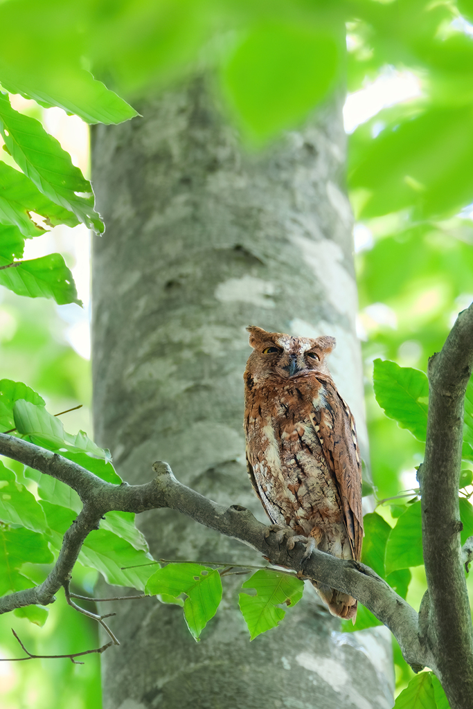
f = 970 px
Prompt: Taking 1000 mm as the threshold, is the thin twig near <224, 564> beyond it from the camera?
Response: No.

Prompt: The owl near <303, 450> — depth? Reply in plain English.
Response: I'd estimate 766 mm.

Prompt: does the spot at <230, 608> exceed 320 mm in distance from the camera
Response: Yes.

Prompt: Estimate how far from the lens the spot at <316, 601> is. Reply in plain English.
Response: I'd say 721 mm.

